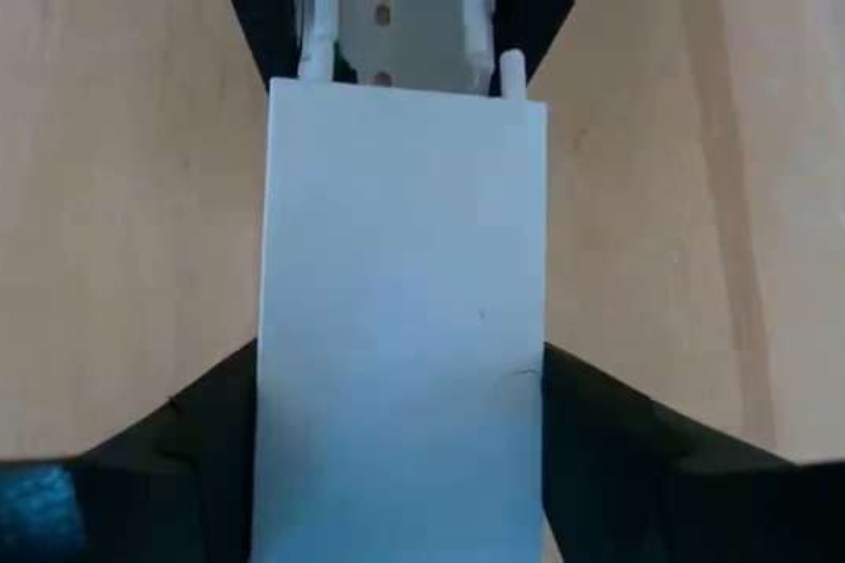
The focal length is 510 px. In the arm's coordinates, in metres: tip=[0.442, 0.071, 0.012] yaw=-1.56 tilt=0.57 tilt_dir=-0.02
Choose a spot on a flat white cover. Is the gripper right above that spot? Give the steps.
Flat white cover: pixel (402, 282)
Going straight down, the gripper lands at: (398, 370)
Gap right in the image: about -0.002 m
Gap up in the image: about 0.013 m
Image right, in the arm's axes = (cos(yaw), sin(yaw)) = (cos(-1.56), sin(-1.56)) = (0.011, -1.000)
Image up, in the arm's axes = (-sin(yaw), cos(yaw)) = (1.000, 0.011)
Move = gap right * image right + gap up * image up = -0.002 * (0.011, -1.000) + 0.013 * (1.000, 0.011) = (0.013, 0.002) m
New position = tip + move = (0.442, 0.071) + (0.013, 0.002) = (0.455, 0.073) m
Distance to move = sqrt(0.013^2 + 0.002^2) = 0.013 m
Lined up (within 0.02 m)? 0.013 < 0.02, so yes
